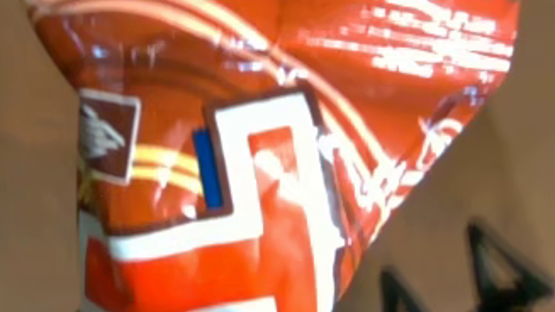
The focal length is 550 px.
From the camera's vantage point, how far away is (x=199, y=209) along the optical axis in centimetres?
6.5

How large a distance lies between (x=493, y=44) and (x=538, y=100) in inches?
37.77

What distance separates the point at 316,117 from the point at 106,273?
0.106 ft

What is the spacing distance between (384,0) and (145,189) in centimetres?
3.8

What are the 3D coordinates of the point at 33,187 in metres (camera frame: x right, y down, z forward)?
(-0.200, 0.026, 0.427)

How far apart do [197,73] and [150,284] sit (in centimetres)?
2.6

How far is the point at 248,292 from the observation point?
0.067 metres

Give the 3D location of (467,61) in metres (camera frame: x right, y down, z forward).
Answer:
(0.025, -0.013, 0.078)

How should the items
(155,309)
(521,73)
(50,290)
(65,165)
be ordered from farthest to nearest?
(521,73), (65,165), (50,290), (155,309)

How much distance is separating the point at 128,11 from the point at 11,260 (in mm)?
398

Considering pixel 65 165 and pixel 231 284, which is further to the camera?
pixel 65 165

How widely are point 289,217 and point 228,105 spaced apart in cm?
1.6

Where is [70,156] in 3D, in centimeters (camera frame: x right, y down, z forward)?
(-17.9, 0.1, 45.6)

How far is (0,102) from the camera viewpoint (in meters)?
0.426

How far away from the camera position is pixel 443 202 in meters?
0.831

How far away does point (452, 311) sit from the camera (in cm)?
77.3

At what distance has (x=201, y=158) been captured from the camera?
6.6 centimetres

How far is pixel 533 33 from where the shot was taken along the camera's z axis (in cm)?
94.1

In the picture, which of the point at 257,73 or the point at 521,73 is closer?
the point at 257,73

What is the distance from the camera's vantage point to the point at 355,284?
658 millimetres

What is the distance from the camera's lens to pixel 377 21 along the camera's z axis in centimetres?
7.2

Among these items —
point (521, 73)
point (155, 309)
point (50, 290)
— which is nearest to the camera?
point (155, 309)

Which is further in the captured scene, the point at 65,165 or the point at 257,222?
the point at 65,165
